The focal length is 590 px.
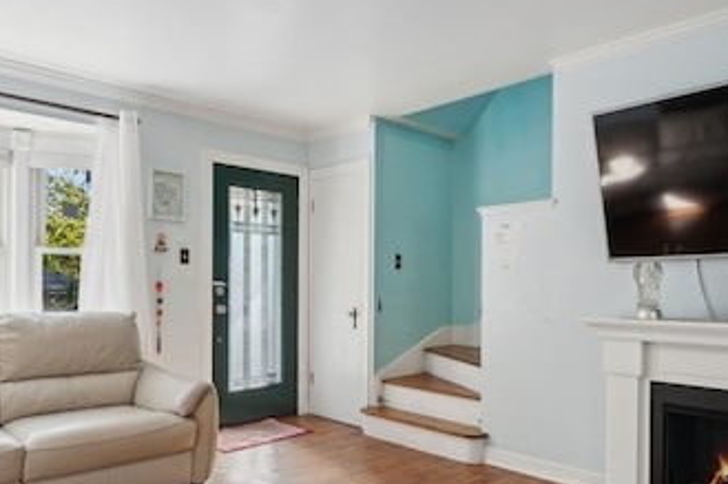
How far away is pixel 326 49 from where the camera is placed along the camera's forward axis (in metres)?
3.39

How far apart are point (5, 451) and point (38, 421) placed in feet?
1.31

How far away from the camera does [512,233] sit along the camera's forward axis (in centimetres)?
383

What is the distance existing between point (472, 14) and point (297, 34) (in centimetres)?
87

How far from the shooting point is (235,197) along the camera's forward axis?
4.60 m

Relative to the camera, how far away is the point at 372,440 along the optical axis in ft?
13.9

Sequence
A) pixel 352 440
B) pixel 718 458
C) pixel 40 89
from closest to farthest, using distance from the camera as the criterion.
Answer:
pixel 718 458
pixel 40 89
pixel 352 440

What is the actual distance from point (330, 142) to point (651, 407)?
10.0 feet

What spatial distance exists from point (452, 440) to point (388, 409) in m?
0.73

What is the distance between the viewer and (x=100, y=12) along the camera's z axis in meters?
2.80

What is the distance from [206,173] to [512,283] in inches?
90.5

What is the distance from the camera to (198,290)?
4276 millimetres

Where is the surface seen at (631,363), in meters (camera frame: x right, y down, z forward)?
(1.27, 0.61, 3.06)

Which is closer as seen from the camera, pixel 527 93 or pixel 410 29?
pixel 410 29

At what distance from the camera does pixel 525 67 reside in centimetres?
377

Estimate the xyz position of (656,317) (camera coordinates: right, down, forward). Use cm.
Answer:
(138, 38, 309)

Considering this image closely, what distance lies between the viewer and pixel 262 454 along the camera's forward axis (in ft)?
12.4

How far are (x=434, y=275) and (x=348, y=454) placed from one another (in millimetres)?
1849

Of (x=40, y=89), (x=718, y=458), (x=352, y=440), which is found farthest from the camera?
(x=352, y=440)

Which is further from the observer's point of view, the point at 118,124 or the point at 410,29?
the point at 118,124

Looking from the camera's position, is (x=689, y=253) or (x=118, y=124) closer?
(x=689, y=253)

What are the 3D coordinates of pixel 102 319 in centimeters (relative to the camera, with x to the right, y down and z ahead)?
(-159, 47, 335)

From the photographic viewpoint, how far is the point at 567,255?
11.8ft
